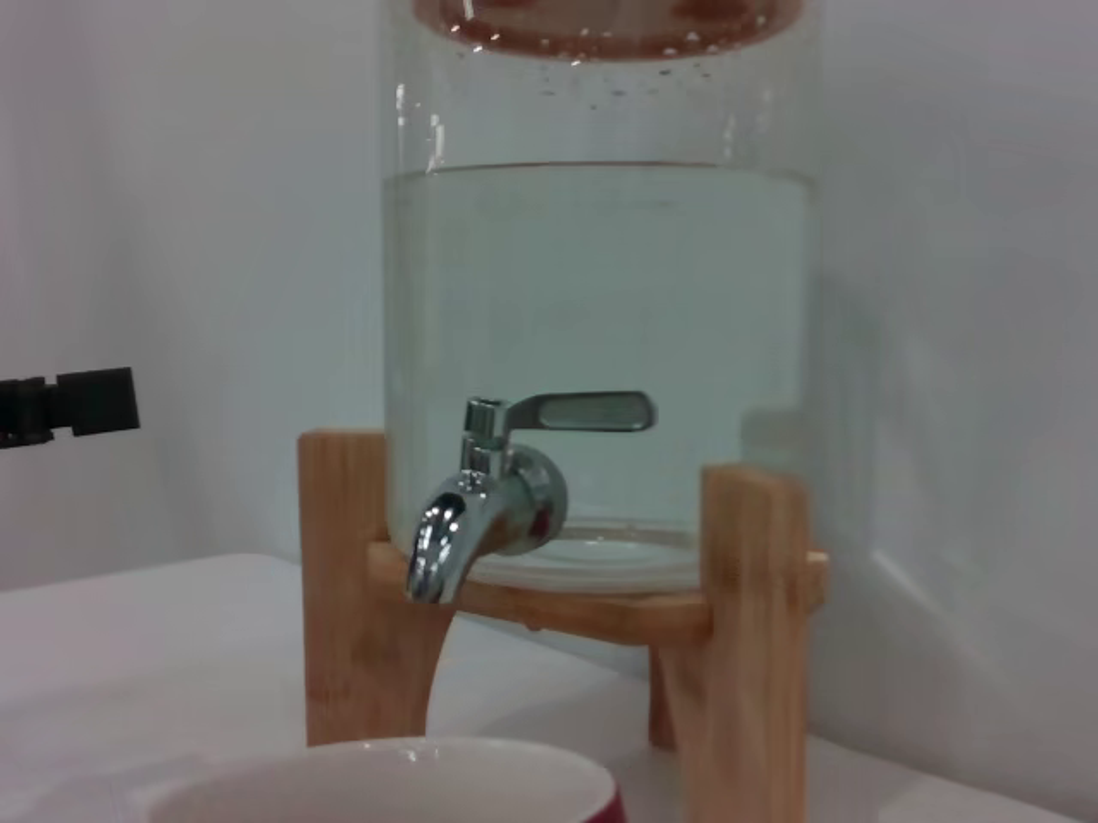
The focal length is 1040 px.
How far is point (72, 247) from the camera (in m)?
0.948
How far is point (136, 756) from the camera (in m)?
0.443
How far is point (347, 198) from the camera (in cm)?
67.1
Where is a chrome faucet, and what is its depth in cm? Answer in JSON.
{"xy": [505, 501], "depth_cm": 29.5}
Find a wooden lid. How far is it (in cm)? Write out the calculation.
Location: (551, 30)
Edges: (436, 30), (781, 30)
Apparent size = 781 - 436 = 345 px
Physical size ~ 10.6 cm
Distance from the camera = focal length * physical size / apparent size = 1040 * 10.6 / 345 = 32.0 cm
